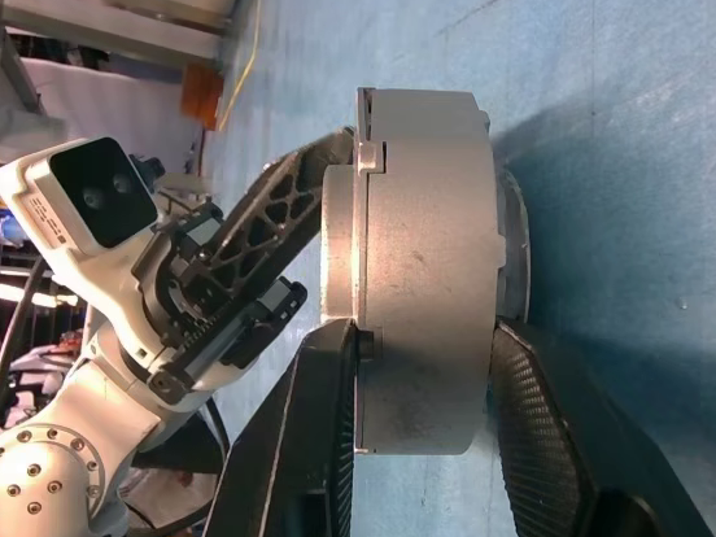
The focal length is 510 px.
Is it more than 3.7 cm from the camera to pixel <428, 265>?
yes
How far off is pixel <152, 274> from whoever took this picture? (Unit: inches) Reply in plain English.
Along the camera's viewing axis, pixel <152, 274> is 7.4 in out.
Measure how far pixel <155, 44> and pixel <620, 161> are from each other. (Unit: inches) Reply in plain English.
Going straight from pixel <155, 44> to pixel <620, 161> covers 41.8 in.
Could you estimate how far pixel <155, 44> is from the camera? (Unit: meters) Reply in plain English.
The z-distance from the camera to pixel <155, 44> is 0.991 m.
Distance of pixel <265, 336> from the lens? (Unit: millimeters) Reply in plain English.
From the lens, pixel <265, 336> is about 199 mm away.
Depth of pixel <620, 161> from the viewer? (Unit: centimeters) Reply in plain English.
In this image, the depth of pixel <620, 161> is roughly 12.0 cm.
